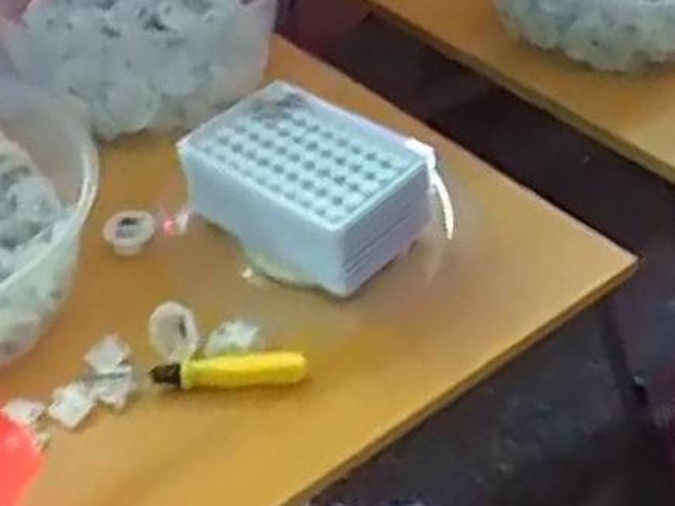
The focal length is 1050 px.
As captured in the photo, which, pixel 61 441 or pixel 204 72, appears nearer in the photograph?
pixel 61 441

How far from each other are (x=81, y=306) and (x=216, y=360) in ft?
0.434

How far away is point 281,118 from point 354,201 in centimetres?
8.7

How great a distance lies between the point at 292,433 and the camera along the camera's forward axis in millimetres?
558

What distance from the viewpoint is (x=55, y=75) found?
0.739 m

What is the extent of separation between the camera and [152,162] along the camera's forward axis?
74.8 centimetres

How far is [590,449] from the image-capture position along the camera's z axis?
1265 mm

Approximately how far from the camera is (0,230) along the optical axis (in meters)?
0.633

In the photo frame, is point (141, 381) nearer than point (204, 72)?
Yes

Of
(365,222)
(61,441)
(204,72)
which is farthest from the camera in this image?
(204,72)

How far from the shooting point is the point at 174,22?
76.8 centimetres

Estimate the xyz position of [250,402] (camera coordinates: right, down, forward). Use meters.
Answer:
(-0.047, 0.080, 0.567)

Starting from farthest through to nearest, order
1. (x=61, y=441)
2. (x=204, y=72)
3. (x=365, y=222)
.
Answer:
(x=204, y=72), (x=365, y=222), (x=61, y=441)

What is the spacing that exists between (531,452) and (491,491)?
0.066 m

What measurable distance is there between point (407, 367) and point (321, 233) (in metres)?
0.091

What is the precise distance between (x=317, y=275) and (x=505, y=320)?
0.118 metres

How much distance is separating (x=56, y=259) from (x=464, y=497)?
0.786 m

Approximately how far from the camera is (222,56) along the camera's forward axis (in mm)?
751

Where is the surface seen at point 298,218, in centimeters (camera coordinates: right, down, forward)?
(-2.3, -2.0, 59.6)

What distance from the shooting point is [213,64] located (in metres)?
0.747

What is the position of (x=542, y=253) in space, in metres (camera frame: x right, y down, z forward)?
(0.130, 0.000, 0.674)

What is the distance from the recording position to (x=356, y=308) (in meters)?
0.625

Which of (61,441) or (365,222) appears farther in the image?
(365,222)
